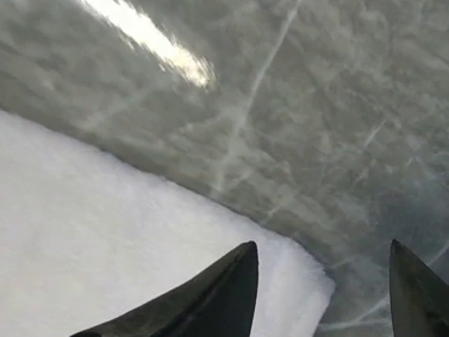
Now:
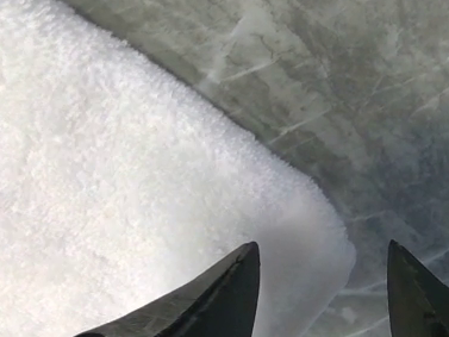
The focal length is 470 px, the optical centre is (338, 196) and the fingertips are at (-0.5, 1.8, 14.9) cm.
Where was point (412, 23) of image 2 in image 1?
[335, 127]
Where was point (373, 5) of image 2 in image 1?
[307, 123]
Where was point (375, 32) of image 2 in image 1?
[313, 138]
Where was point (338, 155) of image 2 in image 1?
[310, 222]
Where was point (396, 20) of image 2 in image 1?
[324, 128]
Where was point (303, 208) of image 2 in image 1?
[294, 263]
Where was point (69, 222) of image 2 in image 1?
[140, 296]
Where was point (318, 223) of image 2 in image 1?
[305, 271]
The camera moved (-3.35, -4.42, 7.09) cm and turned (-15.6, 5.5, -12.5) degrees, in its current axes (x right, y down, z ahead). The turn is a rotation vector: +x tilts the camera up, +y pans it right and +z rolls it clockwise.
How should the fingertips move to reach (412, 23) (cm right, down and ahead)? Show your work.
Same point in image 1: (335, 127)
Lens distortion: small
Without the rotation = (335, 127) rotated by (15.6, -5.5, 12.5) degrees = (319, -16)
Shift in x = 319 - 412 = -93 px
Pixels from centre = 319 - 338 = -19 px
Depth = (focal length * move right - pixels from centre * move ahead) / shift = (470 * (-3.35) - (-19) * 7.09) / (-93) = (-1574.5 - (-134.71)) / (-93) = -1439.79 / (-93) = 15.5 cm
Right of the camera = (x - centre x) * depth / focal length = (412 - 338) * 15.5 / 470 = 2.4 cm
Down from the camera = (y - centre y) * depth / focal length = (23 - 196) * 15.5 / 470 = -5.7 cm
Offset = (right, down, depth) - fingertips = (2.4, -5.7, 15.5) - (-0.5, 1.8, 14.9) = (2.9, -7.5, 0.6) cm
Between the fingers? no
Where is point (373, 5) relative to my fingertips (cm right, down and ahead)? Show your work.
Same point in image 1: (307, 123)
Lens distortion: small
Without the rotation = (307, 123) rotated by (15.6, -5.5, 12.5) degrees = (290, -29)
Shift in x = 290 - 373 = -83 px
Pixels from centre = 290 - 338 = -48 px
Depth = (focal length * move right - pixels from centre * move ahead) / shift = (470 * (-3.35) - (-48) * 7.09) / (-83) = (-1574.5 - (-340.32)) / (-83) = -1234.18 / (-83) = 14.9 cm
Right of the camera = (x - centre x) * depth / focal length = (373 - 338) * 14.9 / 470 = 1.1 cm
Down from the camera = (y - centre y) * depth / focal length = (5 - 196) * 14.9 / 470 = -6.1 cm
Offset = (right, down, depth) - fingertips = (1.1, -6.1, 14.9) - (-0.5, 1.8, 14.9) = (1.6, -7.9, 0.0) cm
Between the fingers? no
